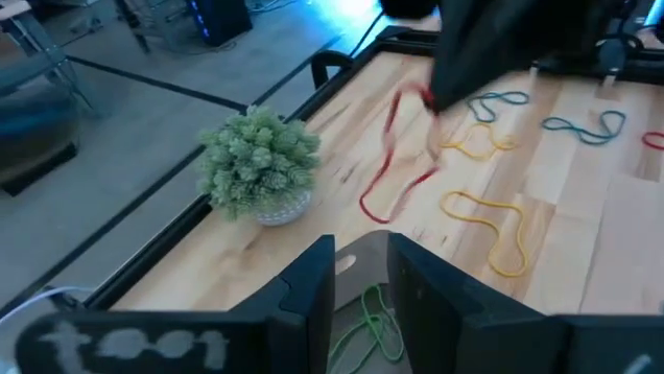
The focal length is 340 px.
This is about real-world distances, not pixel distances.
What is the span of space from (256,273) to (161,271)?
0.134m

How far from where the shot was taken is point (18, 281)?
1.646 m

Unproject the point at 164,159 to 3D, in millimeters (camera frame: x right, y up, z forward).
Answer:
(-1063, 176, 2142)

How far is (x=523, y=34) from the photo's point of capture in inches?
6.10

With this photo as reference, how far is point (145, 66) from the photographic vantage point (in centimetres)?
331.4

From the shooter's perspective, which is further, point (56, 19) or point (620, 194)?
point (56, 19)

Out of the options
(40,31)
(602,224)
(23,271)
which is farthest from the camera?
(40,31)

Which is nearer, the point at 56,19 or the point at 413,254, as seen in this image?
the point at 413,254

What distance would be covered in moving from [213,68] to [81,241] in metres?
1.815

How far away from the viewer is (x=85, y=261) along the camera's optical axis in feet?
5.425

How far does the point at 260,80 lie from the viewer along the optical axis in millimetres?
2651

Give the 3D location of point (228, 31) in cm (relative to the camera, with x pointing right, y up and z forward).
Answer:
(-101.5, 151.5, 330.4)

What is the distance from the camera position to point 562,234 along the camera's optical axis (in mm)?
369

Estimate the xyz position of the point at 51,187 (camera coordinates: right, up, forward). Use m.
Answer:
(-1.809, -0.003, 2.164)

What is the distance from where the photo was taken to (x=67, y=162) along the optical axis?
2346mm

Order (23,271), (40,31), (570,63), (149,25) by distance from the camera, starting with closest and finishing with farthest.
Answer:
(570,63), (23,271), (40,31), (149,25)

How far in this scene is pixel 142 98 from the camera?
2.832m

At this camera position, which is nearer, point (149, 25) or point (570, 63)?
point (570, 63)

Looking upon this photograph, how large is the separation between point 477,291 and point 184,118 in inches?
105.92

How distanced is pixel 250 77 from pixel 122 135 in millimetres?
1035

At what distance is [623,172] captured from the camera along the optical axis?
16.11 inches

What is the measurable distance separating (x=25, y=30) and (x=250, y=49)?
157.9 cm

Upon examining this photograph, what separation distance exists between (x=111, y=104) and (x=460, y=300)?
345.6cm
